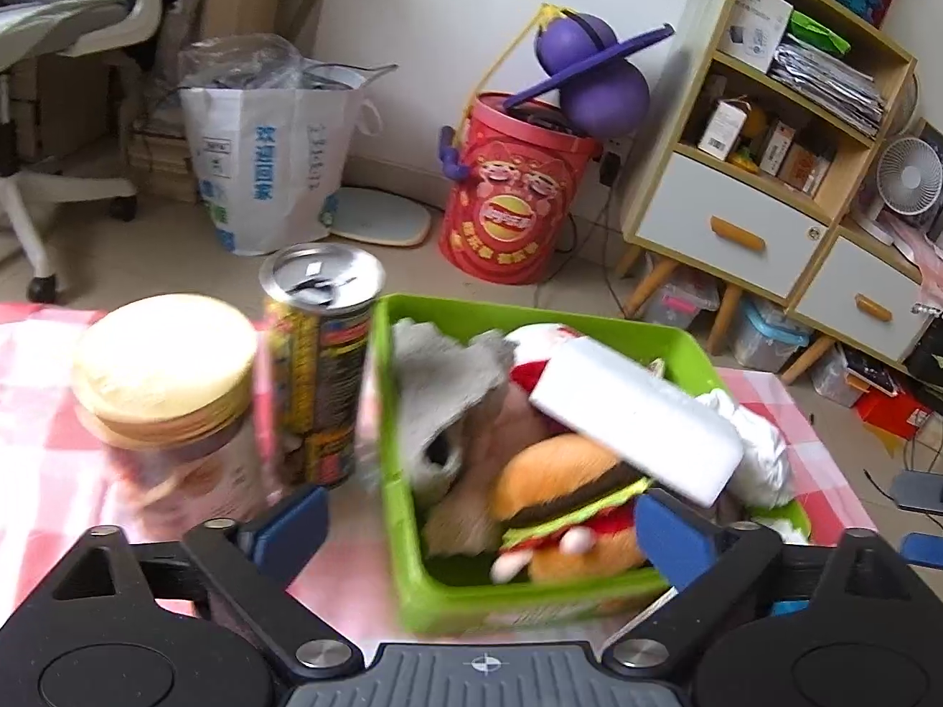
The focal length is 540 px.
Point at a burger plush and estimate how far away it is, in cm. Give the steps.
Pixel: (564, 497)
Opposite edges: (569, 433), (570, 579)
Size in the image = sqrt((570 - 569)^2 + (579 - 433)^2) = 146 px
Actual size ≈ 6.7 cm
Distance = focal length * actual size / size in the image = 540 * 6.7 / 146 = 24.8 cm
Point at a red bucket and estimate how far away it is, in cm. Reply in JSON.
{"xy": [504, 215], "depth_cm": 103.3}
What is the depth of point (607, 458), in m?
0.236
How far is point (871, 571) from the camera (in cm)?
7.5
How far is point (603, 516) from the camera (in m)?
0.226
